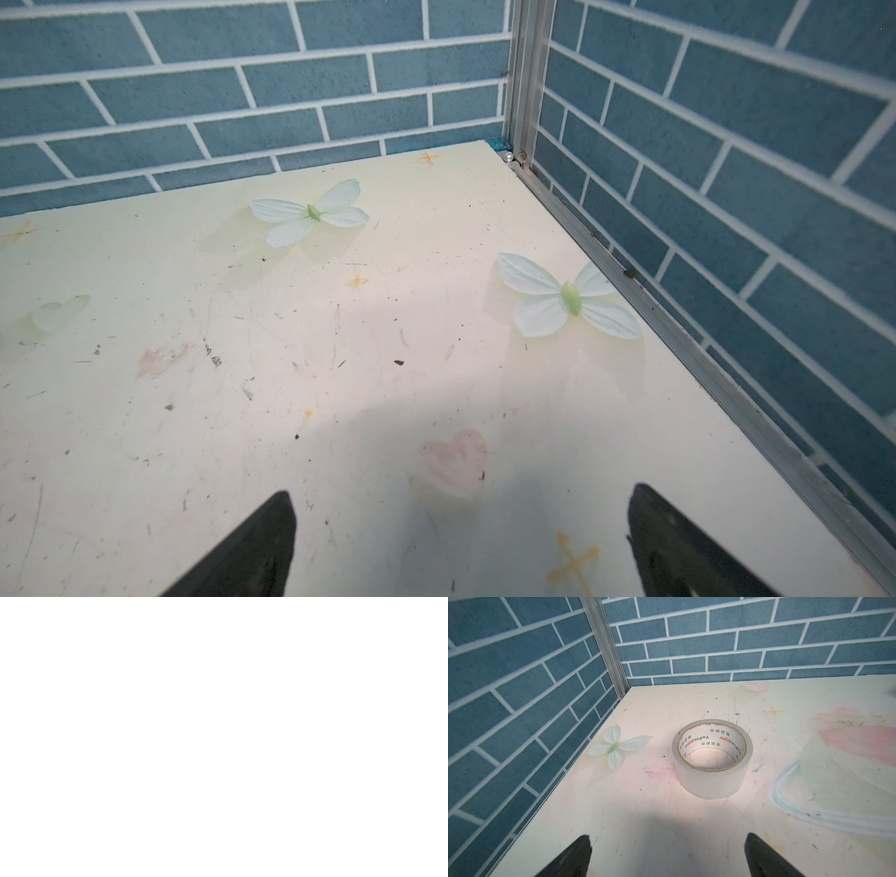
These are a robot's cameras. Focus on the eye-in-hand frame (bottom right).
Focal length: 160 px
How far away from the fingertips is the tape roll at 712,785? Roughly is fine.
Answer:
10 centimeters
